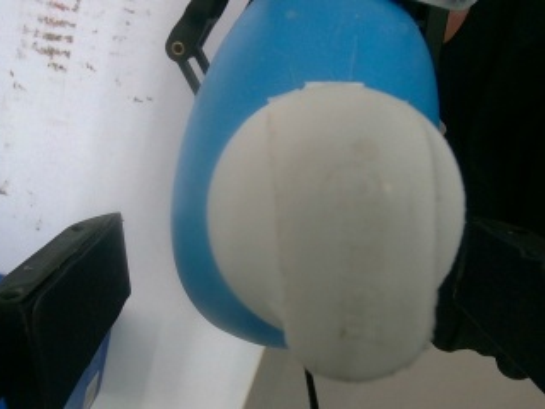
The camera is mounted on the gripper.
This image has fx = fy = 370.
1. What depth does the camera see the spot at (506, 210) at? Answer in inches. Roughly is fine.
Approximately 14 inches.
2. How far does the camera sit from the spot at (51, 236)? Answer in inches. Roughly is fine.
About 12 inches.
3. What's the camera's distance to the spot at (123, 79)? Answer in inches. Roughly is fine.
About 11 inches.
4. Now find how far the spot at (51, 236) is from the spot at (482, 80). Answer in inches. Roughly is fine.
Estimated: 17 inches.
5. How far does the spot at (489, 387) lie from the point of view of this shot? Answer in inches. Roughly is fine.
I'd say 45 inches.
